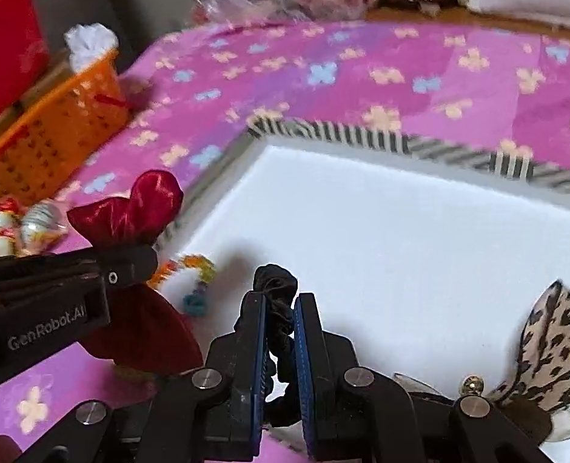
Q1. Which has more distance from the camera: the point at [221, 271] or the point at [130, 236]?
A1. the point at [221, 271]

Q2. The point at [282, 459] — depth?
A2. 18.1cm

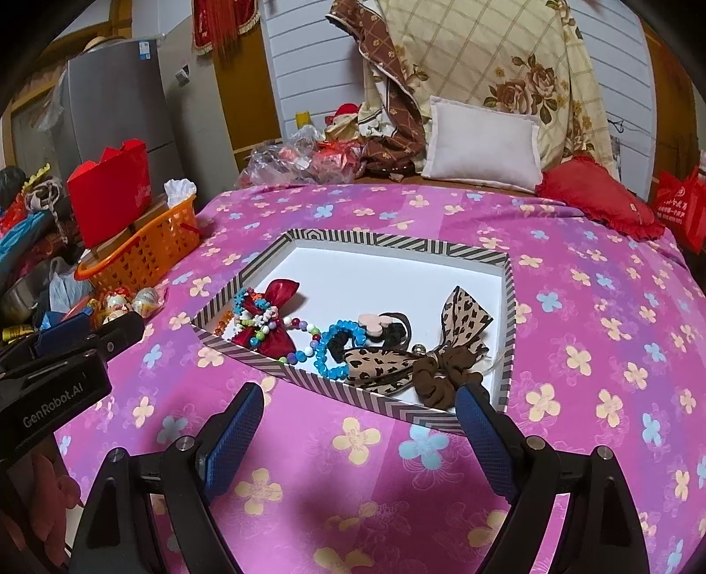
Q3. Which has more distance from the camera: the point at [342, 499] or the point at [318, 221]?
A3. the point at [318, 221]

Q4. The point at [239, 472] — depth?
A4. 18.5cm

